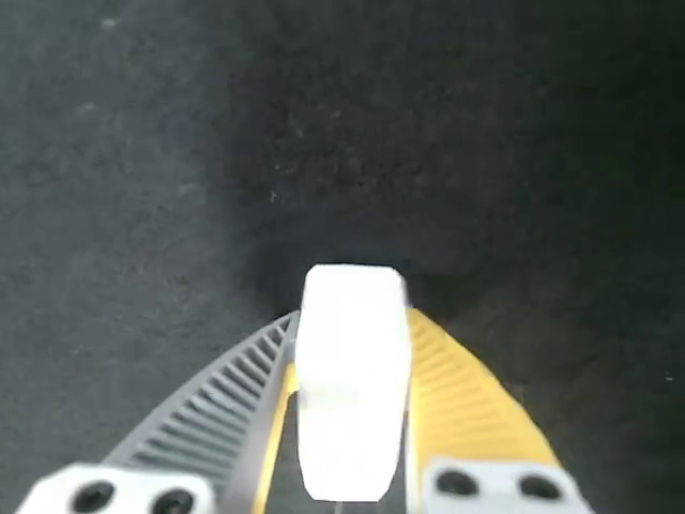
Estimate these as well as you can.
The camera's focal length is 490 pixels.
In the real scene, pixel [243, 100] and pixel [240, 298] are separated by 2 inches, point to point.
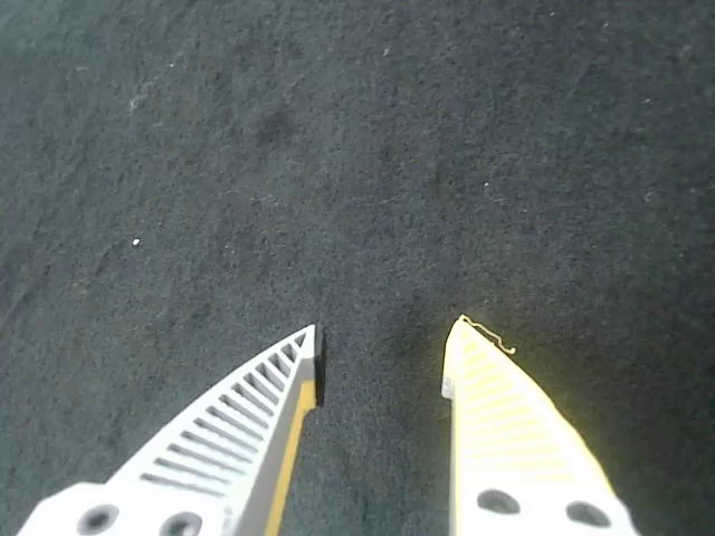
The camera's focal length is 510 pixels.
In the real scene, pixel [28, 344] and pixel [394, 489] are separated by 5 inches, point to point.
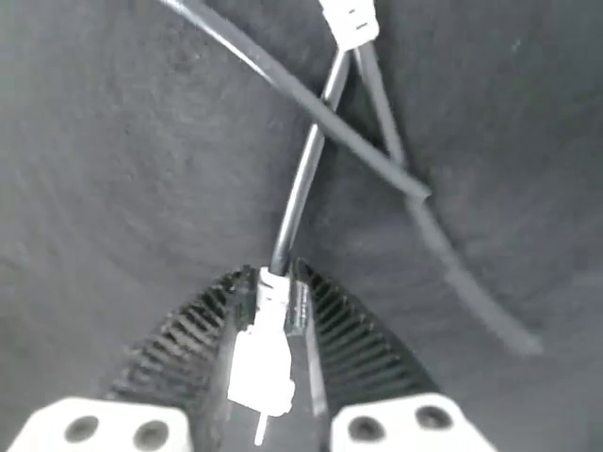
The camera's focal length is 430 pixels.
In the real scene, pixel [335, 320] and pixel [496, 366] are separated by 4 inches, point to point.
